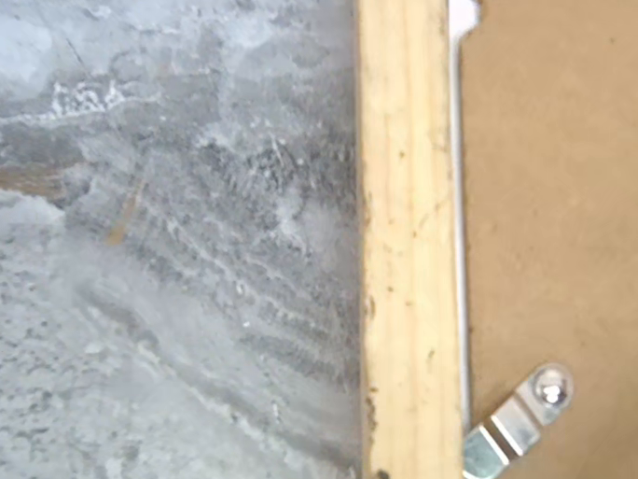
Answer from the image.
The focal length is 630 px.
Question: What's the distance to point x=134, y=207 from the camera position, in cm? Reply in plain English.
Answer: The camera is separated from point x=134, y=207 by 12.3 cm.

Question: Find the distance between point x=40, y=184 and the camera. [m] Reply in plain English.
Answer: The camera sees point x=40, y=184 at a depth of 0.124 m.

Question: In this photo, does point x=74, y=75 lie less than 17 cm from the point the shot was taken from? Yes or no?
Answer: Yes.

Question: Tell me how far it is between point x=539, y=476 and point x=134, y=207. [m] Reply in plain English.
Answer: The 3D distance between point x=539, y=476 and point x=134, y=207 comes to 0.084 m.

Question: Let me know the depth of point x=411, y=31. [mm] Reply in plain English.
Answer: The range from the camera to point x=411, y=31 is 110 mm.

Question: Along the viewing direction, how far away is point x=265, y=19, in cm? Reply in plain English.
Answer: The z-distance from the camera to point x=265, y=19 is 13.2 cm.

